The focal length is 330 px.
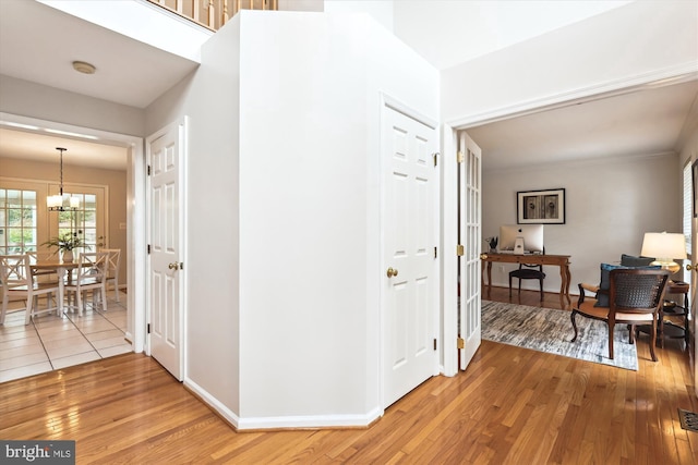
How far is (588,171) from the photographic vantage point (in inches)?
223

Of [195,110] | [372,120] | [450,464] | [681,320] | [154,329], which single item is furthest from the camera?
[681,320]

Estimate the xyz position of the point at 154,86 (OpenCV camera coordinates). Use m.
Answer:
(-1.62, -1.22, 2.75)

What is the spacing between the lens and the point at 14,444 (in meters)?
1.80

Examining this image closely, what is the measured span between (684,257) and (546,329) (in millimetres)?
1498

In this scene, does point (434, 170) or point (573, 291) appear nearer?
point (434, 170)

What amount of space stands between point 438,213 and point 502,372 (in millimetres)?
1423

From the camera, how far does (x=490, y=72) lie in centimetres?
242

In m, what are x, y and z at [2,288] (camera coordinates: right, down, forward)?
(-4.42, 0.71, 4.20)

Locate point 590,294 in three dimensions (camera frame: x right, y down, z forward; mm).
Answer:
(4177, 1075, 5695)

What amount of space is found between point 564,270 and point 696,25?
4084 mm

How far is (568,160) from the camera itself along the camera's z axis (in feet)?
18.8

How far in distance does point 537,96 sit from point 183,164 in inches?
101

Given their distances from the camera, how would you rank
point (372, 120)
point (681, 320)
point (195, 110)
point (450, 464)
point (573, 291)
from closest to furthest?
point (450, 464), point (372, 120), point (195, 110), point (681, 320), point (573, 291)

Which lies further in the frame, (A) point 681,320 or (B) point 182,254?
(A) point 681,320

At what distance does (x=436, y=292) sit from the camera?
262 cm

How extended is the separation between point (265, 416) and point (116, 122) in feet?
9.59

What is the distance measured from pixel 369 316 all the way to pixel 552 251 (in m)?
5.48

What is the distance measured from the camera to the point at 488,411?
7.05 feet

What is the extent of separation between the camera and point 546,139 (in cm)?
448

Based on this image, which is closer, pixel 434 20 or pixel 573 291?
pixel 434 20

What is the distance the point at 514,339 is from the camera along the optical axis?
354 cm

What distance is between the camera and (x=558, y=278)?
19.9 ft
